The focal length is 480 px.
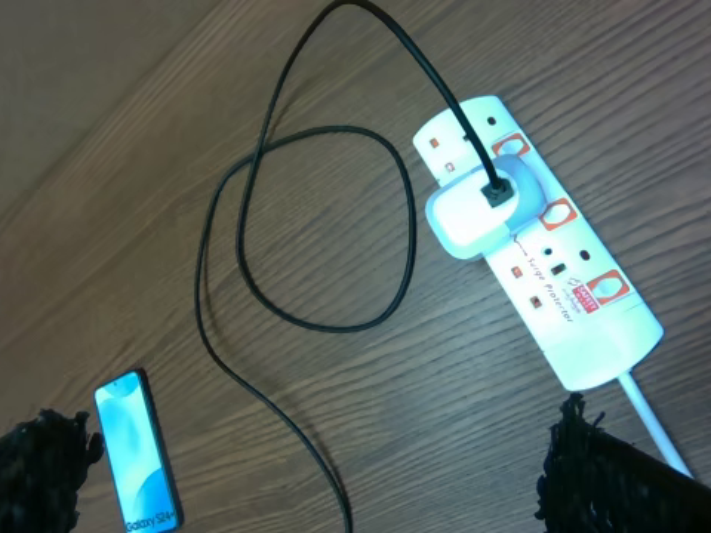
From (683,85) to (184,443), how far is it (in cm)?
49.0

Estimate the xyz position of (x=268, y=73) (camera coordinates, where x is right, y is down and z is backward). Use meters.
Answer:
(-0.082, -0.182, -0.446)

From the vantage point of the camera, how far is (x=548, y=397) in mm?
333

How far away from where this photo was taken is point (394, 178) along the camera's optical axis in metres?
0.388

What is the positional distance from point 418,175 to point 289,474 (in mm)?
271

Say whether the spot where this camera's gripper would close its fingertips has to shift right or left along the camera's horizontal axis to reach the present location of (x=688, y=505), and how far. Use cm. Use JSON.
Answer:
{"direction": "right", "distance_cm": 5.0}

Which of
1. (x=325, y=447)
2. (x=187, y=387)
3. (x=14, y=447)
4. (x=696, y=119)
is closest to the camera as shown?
(x=14, y=447)

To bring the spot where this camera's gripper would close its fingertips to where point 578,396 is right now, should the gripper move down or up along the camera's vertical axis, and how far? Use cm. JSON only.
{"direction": "down", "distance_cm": 4.9}

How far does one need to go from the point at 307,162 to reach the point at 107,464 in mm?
384

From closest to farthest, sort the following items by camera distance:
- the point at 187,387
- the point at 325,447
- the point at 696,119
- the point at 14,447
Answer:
the point at 14,447
the point at 696,119
the point at 325,447
the point at 187,387

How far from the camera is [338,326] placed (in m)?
0.399

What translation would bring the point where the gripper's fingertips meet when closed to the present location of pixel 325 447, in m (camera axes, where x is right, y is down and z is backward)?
(-0.018, 0.115, -0.301)

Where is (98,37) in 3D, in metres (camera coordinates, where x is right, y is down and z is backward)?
(-0.253, -0.225, -0.451)

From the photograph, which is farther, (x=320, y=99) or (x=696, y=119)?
(x=320, y=99)

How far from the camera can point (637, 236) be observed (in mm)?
318

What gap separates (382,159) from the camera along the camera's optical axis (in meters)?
0.394

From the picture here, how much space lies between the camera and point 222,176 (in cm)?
45.6

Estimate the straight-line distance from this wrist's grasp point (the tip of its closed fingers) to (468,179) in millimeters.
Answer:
243

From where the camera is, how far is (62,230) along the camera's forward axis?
0.554m

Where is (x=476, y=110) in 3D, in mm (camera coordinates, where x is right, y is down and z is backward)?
(83, -109, -341)

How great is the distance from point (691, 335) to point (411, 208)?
0.196 metres

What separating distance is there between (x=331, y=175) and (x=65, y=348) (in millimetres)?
382

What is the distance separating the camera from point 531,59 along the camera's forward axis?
352 millimetres

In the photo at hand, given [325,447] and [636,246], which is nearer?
[636,246]

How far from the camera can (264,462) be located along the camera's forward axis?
417mm

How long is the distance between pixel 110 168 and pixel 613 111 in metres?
0.492

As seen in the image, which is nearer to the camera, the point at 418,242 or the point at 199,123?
the point at 418,242
